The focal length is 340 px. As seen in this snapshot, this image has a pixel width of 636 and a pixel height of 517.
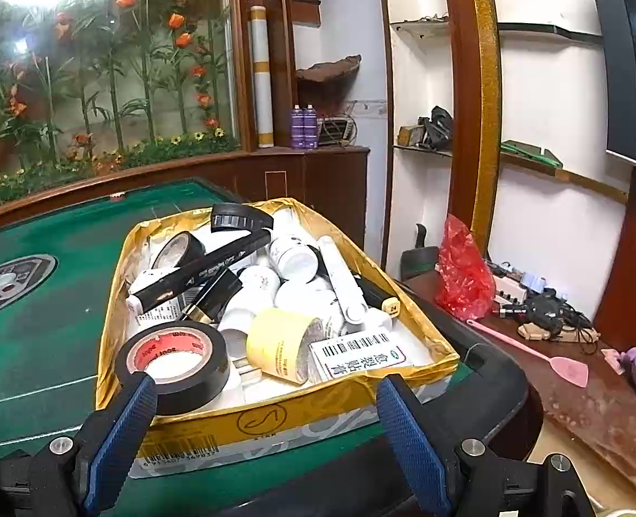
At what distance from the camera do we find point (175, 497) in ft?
0.392

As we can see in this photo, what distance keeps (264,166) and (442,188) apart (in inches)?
31.84

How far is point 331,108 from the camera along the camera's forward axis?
1.724m

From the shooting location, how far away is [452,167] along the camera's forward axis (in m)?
1.153

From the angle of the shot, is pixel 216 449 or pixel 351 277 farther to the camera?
pixel 351 277

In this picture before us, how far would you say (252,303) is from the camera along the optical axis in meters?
0.220

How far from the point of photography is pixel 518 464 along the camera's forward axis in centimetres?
6.8

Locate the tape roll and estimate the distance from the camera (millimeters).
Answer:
(174, 366), 162 millimeters

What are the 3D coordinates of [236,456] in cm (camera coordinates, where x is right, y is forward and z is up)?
(-3.7, 14.0, -9.5)

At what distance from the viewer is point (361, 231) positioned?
1883mm

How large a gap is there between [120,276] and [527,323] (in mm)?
1079

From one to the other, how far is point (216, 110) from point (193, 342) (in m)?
1.544

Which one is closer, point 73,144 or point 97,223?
point 97,223

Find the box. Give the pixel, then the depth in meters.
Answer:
(265, 418), 0.133 meters

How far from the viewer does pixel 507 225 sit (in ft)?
3.659

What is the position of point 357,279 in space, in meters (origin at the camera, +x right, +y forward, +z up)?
(0.030, 0.252, -0.015)

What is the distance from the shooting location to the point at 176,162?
4.458 ft

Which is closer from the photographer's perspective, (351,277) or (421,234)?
(351,277)

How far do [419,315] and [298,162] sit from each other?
4.688ft
